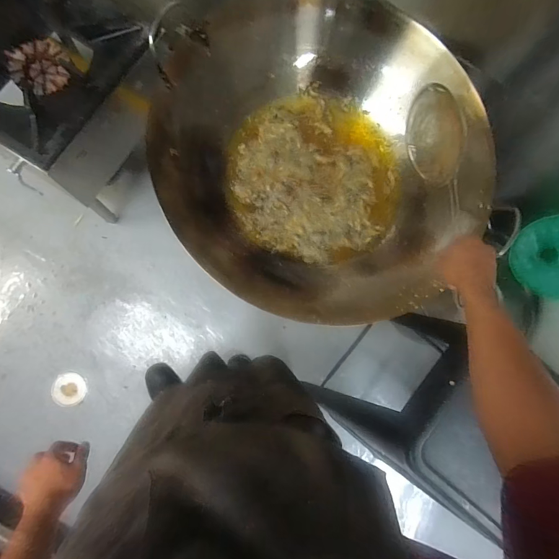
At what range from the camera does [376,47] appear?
831mm

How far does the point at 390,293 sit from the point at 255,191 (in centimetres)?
38.2

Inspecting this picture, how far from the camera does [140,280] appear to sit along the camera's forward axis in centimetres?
134.5

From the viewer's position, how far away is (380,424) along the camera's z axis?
0.769m

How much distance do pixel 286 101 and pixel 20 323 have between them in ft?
4.022

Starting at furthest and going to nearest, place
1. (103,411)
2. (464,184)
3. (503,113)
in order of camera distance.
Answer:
(503,113), (103,411), (464,184)

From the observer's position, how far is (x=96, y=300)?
133.1 centimetres

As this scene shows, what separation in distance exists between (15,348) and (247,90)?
4.029ft

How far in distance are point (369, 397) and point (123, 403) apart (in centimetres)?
92.5

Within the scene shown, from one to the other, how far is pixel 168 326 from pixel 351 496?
117.1cm

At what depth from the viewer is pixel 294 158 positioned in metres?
0.853

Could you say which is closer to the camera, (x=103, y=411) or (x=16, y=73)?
(x=16, y=73)

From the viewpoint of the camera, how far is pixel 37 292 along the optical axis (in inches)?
51.62

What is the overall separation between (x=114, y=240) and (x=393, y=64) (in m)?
1.106

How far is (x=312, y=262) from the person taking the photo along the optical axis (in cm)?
81.8

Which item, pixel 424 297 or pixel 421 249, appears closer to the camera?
pixel 424 297

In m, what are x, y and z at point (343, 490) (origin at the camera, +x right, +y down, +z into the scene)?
(0.049, 0.162, 0.276)

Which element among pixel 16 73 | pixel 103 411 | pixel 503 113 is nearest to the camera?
pixel 16 73

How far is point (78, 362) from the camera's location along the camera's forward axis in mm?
1314

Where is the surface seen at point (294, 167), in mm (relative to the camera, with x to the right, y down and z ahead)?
(35, -271, 846)

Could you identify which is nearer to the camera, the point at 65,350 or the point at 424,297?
the point at 424,297

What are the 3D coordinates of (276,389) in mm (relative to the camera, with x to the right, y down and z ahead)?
(-6, 184, 597)

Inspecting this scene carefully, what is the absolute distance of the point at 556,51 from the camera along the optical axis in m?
1.319
